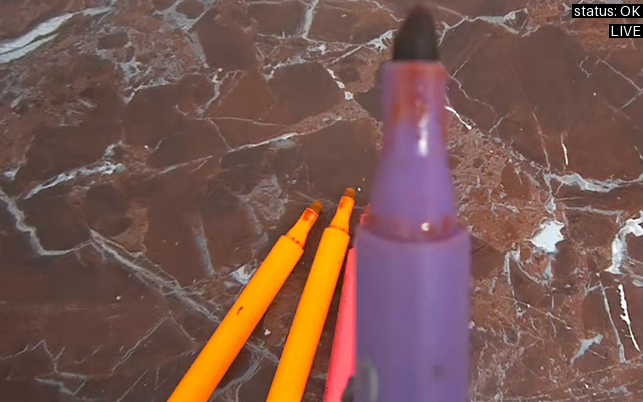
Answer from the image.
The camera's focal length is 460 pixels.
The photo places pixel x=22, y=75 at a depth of 0.342 meters.
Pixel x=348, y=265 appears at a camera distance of 0.256 meters.
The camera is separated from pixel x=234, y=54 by 0.322 meters.
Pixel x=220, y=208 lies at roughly 0.285 meters from the camera.
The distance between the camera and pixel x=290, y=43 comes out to 0.318 meters.
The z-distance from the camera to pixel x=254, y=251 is 0.272 meters.
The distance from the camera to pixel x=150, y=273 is 0.279 meters.
